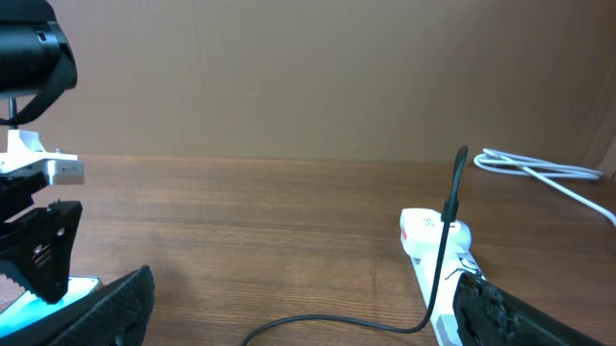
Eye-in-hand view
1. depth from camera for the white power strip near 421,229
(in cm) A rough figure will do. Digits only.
34
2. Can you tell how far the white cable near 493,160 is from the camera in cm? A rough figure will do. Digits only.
61
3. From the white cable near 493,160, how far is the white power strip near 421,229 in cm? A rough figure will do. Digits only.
38
